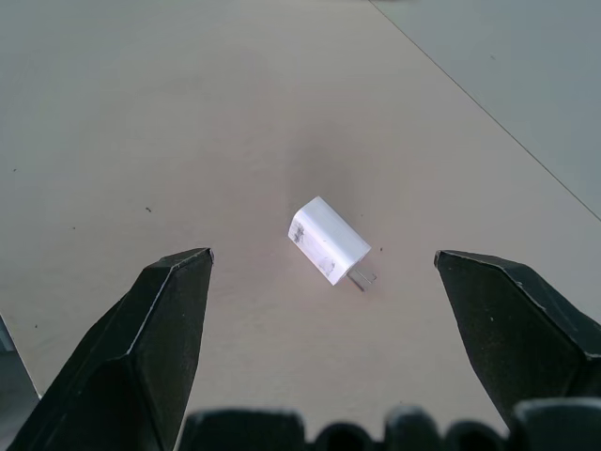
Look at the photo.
The camera is separated from pixel 172,426 by 69 mm.
From the camera's viewpoint, the farther of pixel 51,310 and pixel 147,335 is pixel 51,310.
Looking through the camera, pixel 368,292 is about 244 mm away.
The estimated distance from pixel 172,426 to pixel 240,237 is 184 mm.
The z-distance from the camera to pixel 332,260 is 225 mm.
Relative to the camera, pixel 166,212 sits at a depth of 248 mm.
Along the camera's viewing axis, pixel 240,237 is 250 mm out.
